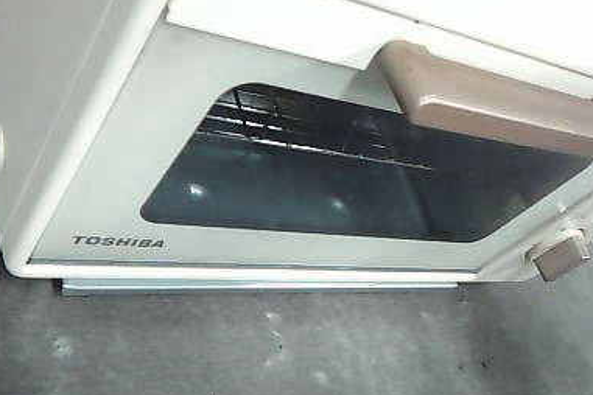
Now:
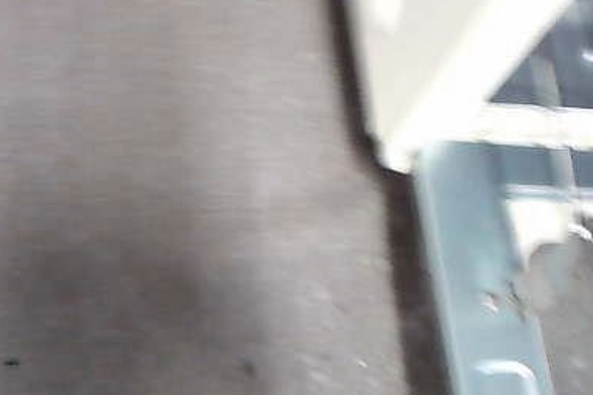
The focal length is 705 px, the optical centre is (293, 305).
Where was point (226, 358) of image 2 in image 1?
out of view
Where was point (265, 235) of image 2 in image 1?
out of view
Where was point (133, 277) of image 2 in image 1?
out of view
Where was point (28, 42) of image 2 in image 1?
out of view
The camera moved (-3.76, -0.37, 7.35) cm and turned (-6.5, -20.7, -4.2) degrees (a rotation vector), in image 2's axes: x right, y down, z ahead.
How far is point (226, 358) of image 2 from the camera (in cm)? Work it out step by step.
Same point in image 1: out of view, so can't triangulate
Depth ≈ 24.0 cm
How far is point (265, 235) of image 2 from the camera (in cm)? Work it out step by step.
Same point in image 1: out of view, so can't triangulate
Depth ≈ 26.0 cm
